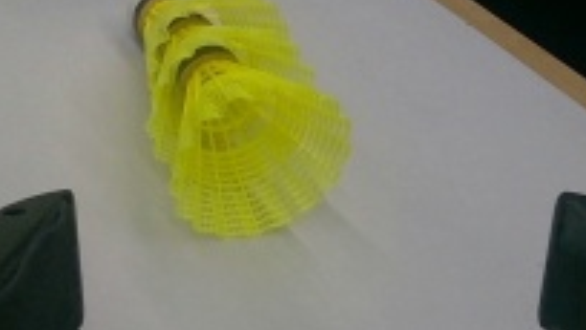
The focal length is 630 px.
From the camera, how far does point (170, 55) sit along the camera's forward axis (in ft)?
0.759

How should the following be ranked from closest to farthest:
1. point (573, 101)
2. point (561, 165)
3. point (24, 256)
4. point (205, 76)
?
point (24, 256) → point (205, 76) → point (561, 165) → point (573, 101)

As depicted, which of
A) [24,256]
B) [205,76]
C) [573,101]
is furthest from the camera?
[573,101]

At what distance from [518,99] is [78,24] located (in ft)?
0.841

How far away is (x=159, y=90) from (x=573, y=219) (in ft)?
0.556

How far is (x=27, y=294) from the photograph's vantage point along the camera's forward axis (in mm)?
75

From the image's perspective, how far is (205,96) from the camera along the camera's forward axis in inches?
8.55

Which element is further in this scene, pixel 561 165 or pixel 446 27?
pixel 446 27

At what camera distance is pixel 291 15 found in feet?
1.201

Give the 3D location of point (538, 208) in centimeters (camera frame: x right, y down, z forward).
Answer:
(11.8, 2.1, 30.8)

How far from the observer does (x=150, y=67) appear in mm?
253

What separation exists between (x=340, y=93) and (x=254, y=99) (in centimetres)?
10.6

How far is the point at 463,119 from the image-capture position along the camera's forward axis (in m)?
0.345

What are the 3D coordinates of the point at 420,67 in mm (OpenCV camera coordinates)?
(74, -57, 372)

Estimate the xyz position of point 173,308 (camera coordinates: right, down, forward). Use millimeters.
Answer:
(-38, 46, 195)

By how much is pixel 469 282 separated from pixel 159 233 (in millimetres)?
125

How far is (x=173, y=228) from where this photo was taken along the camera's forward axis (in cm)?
21.9

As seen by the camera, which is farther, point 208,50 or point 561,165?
point 561,165

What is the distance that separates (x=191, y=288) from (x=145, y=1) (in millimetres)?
142

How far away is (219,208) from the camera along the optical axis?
0.225m

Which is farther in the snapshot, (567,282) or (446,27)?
(446,27)

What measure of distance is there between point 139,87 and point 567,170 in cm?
23.0

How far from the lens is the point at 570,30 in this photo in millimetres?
1581
